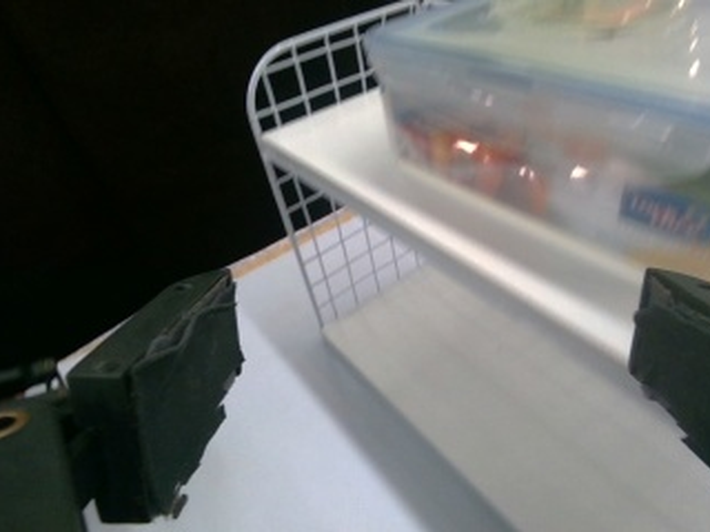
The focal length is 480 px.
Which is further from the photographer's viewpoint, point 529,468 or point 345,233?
point 345,233

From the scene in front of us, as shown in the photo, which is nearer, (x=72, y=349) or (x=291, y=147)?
(x=291, y=147)

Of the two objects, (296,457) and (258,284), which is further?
(258,284)

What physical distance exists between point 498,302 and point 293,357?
28.8 cm

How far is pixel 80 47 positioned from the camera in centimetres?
103.3

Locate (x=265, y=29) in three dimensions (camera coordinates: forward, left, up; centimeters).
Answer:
(118.2, 21.5, 57.2)

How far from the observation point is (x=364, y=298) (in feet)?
1.58

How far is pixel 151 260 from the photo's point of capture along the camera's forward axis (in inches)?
51.42

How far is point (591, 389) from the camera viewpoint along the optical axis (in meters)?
0.34

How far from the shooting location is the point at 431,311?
1.416ft

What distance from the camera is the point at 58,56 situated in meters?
1.02

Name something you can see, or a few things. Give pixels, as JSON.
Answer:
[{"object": "clear box", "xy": [635, 123]}, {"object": "rack", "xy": [302, 100]}]

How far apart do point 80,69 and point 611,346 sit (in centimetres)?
119.6

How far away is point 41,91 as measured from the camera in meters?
1.03

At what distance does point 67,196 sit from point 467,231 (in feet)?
3.82

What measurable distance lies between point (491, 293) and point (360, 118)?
0.614ft

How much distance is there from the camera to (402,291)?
45.9 centimetres

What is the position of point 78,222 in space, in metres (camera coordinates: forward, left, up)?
(1.169, 0.638, 0.101)
